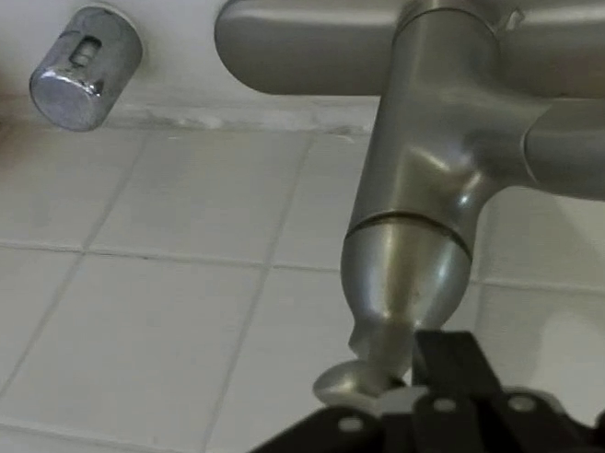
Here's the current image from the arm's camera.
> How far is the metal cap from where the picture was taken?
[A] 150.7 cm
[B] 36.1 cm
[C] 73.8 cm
[B]
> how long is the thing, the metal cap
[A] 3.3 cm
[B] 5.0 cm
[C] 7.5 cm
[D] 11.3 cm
[C]
